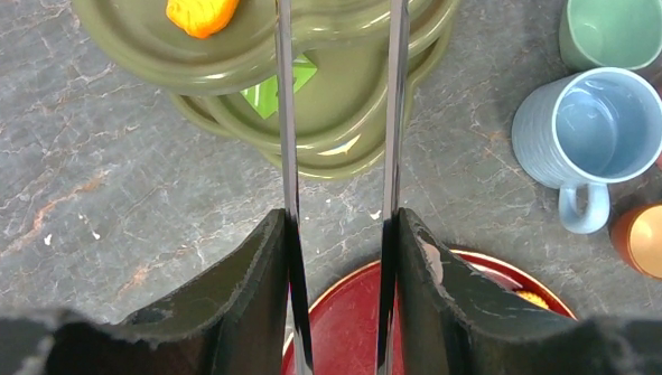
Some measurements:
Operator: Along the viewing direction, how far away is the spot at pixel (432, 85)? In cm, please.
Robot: 45.6 centimetres
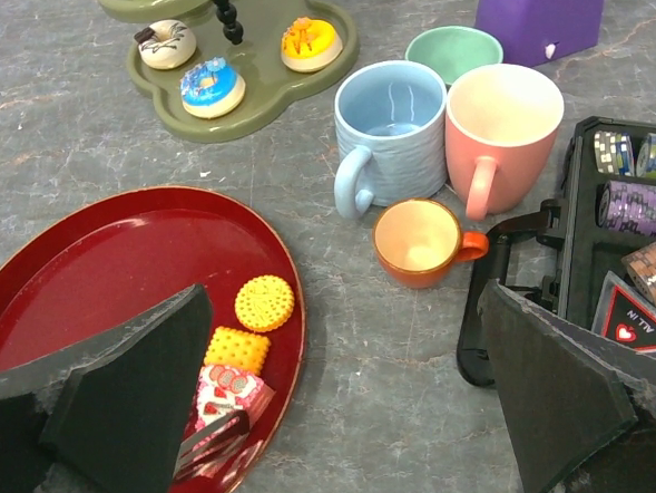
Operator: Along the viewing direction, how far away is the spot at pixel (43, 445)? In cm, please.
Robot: 7.0 centimetres
